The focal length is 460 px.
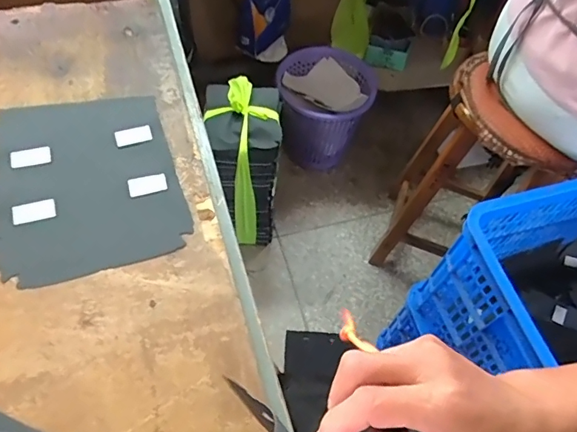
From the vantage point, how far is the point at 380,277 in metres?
1.30

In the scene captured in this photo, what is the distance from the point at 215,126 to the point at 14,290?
68.9 cm

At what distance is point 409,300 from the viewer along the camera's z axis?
933 millimetres

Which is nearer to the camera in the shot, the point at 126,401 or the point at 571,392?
the point at 571,392

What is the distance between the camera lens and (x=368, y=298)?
1.27m

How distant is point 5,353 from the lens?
37.1 cm

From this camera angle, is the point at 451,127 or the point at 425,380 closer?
the point at 425,380

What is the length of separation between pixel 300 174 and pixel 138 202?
1.05 metres

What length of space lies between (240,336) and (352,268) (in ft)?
3.12

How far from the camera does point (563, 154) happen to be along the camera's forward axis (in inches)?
30.30

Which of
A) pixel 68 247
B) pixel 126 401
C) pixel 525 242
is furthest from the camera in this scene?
pixel 525 242

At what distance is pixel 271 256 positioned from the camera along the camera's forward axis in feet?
4.31

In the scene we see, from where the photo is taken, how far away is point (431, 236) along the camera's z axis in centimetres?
140.3

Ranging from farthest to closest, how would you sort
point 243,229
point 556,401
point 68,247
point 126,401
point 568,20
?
point 243,229 > point 568,20 > point 68,247 > point 126,401 > point 556,401

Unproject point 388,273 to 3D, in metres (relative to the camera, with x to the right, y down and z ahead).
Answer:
(0.287, 0.166, 1.308)

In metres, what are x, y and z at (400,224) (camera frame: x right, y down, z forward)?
(0.279, 0.022, 1.140)

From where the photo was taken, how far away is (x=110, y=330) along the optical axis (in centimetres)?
38.7

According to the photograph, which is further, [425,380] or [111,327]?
[111,327]

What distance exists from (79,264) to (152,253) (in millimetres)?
64

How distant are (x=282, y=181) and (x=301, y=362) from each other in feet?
1.85

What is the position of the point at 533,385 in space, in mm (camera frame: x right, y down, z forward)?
(143, 100, 266)

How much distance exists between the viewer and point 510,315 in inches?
24.04

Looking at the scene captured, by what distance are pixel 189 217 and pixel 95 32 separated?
1.047 feet
